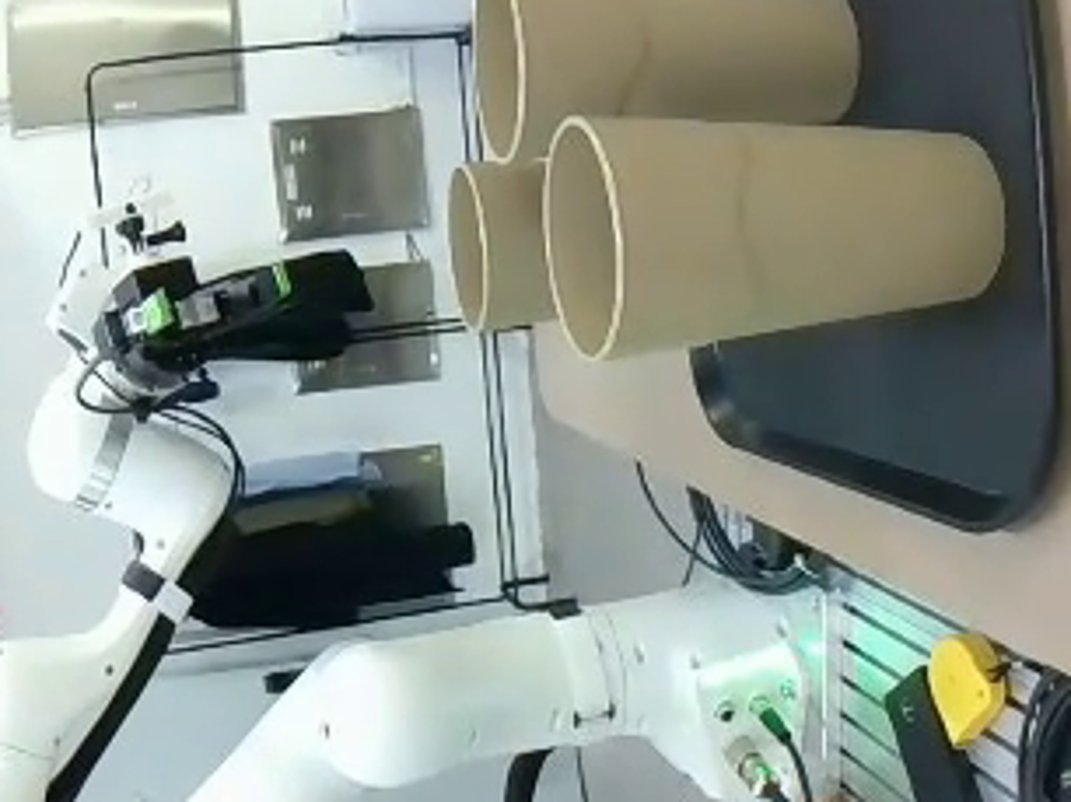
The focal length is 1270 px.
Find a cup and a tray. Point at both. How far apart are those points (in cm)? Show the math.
Cup: pixel (572, 36), depth ≈ 47.6 cm
Tray: pixel (922, 411), depth ≈ 52.0 cm
Difference in the image plane ≈ 21.0 cm
Depth difference = 52.0 - 47.6 = 4.4 cm
Distance = √(difference in the image plane² + depth difference²) = √(21.0² + 4.4²) = 21.5 cm
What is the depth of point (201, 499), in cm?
103.6
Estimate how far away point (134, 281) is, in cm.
94.4
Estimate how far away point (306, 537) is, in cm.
404.0
